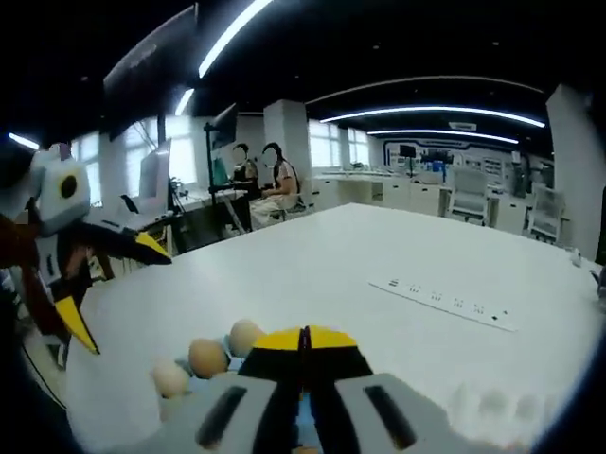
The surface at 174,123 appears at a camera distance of 3.1 m.
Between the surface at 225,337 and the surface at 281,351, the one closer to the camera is the surface at 281,351.
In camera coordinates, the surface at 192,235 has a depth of 2.0 m.
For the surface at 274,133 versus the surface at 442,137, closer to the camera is the surface at 274,133.
